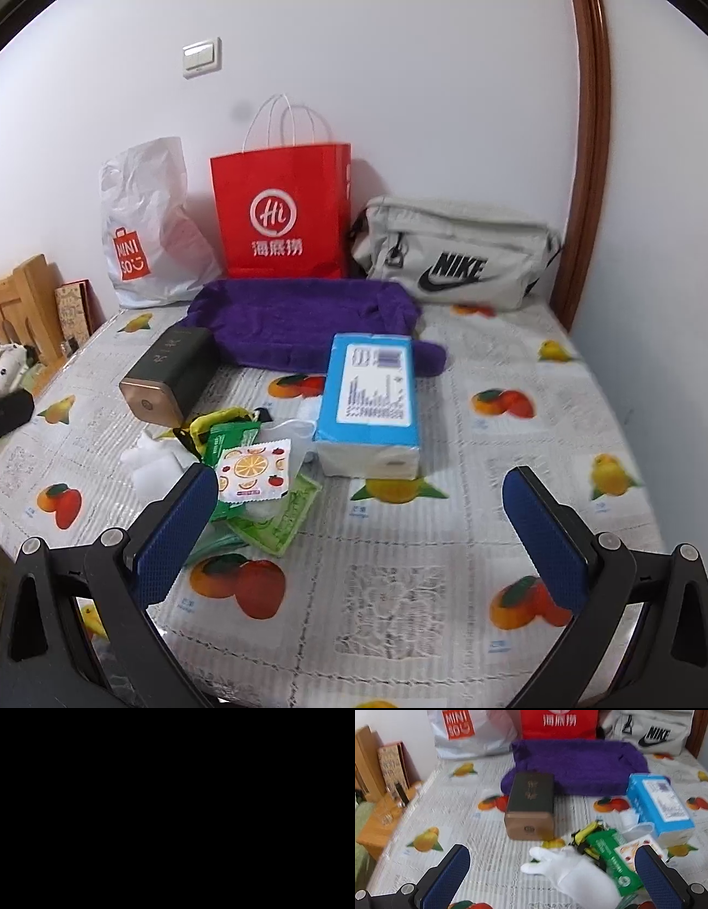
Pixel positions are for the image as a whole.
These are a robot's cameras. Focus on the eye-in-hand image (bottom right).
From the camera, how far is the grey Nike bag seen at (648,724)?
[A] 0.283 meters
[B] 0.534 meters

B

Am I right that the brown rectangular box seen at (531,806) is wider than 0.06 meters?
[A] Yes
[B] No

A

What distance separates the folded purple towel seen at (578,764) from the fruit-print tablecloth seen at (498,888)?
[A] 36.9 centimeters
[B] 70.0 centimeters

A

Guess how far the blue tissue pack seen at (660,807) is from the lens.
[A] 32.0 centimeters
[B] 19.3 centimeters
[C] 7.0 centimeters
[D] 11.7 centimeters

A

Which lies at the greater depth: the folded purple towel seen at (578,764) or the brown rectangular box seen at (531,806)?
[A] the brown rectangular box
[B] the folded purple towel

B

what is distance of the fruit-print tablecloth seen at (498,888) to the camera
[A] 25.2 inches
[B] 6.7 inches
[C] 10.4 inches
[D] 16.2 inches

C

